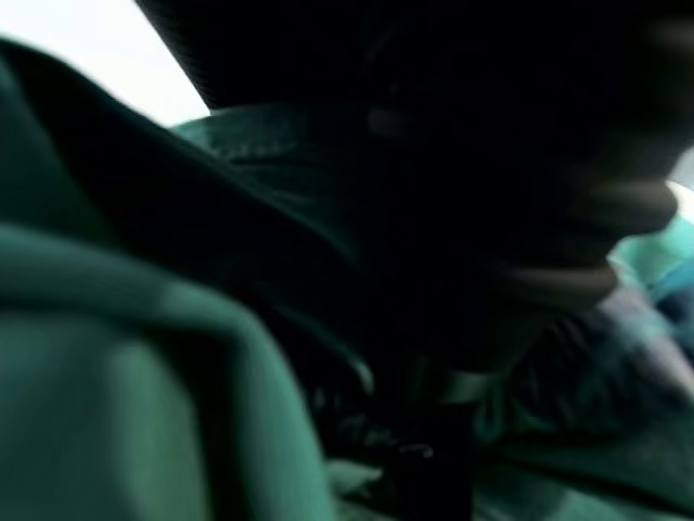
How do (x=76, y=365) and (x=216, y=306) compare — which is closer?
(x=76, y=365)

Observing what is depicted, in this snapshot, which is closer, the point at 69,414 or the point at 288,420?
the point at 69,414

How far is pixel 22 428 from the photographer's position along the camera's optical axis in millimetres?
71

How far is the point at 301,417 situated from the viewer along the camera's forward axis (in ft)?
0.352

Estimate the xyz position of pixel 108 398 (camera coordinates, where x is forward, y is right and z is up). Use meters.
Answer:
(0.087, -0.066, -0.034)

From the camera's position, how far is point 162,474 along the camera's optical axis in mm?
87

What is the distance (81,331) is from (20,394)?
20 mm

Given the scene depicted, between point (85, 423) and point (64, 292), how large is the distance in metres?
0.037

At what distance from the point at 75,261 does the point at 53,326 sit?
0.020 metres

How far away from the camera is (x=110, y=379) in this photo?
0.293ft

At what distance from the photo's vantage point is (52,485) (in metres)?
0.072

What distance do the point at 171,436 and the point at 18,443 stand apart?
0.111 feet

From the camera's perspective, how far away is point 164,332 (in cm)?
9.9

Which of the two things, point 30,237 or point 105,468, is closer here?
point 105,468

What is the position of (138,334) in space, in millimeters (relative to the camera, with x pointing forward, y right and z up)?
(96, -64, -19)

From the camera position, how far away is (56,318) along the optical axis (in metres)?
0.091

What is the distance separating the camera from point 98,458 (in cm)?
7.9

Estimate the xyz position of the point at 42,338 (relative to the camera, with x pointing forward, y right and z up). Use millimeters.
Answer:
(86, -83, -18)

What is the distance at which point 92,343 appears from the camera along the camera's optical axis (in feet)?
0.300
